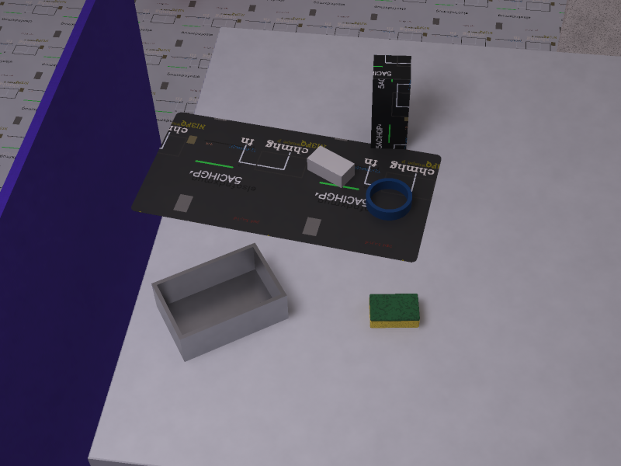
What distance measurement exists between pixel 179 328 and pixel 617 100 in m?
1.07

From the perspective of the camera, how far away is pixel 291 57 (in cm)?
235.6

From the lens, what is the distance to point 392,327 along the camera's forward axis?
1871 mm

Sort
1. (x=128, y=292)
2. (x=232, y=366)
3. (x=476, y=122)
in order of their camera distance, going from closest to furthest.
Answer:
(x=232, y=366)
(x=476, y=122)
(x=128, y=292)

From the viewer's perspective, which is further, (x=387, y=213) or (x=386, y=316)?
(x=387, y=213)

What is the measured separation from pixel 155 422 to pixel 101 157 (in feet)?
2.45

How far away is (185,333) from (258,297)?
7.20 inches

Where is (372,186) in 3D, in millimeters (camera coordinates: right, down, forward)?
(125, -94, 2064)

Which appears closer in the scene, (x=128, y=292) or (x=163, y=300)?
(x=163, y=300)

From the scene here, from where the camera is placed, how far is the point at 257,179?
6.940 feet

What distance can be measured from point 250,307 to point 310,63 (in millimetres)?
736

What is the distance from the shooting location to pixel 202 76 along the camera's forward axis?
3.36m

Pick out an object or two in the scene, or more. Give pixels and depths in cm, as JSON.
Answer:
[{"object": "block", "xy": [331, 166], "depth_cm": 208.7}]

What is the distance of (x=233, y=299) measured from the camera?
6.299 ft

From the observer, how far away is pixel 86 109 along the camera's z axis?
2163 millimetres

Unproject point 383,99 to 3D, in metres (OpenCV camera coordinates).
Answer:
(0.144, -0.264, 2.057)

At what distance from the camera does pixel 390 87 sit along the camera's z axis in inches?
79.94

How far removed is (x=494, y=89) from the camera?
2272 mm
